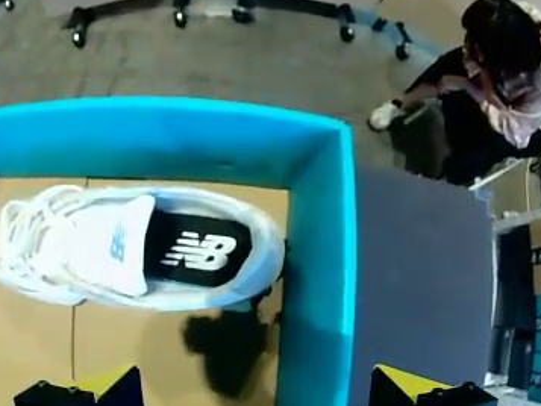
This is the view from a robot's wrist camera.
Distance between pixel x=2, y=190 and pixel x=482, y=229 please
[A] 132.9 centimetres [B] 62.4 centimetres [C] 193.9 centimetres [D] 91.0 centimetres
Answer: B
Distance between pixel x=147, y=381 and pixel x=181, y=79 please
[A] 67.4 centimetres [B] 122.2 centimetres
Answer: B
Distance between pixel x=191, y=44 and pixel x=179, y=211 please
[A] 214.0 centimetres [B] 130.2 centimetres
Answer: B
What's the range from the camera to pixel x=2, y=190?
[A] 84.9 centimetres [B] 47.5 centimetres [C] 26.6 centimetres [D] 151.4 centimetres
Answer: C
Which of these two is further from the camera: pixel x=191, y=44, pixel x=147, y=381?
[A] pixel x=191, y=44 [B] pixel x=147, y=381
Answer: A
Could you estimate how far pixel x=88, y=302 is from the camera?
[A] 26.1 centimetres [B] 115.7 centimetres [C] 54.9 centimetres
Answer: A
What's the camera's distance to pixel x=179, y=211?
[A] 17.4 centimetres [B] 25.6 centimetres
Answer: B
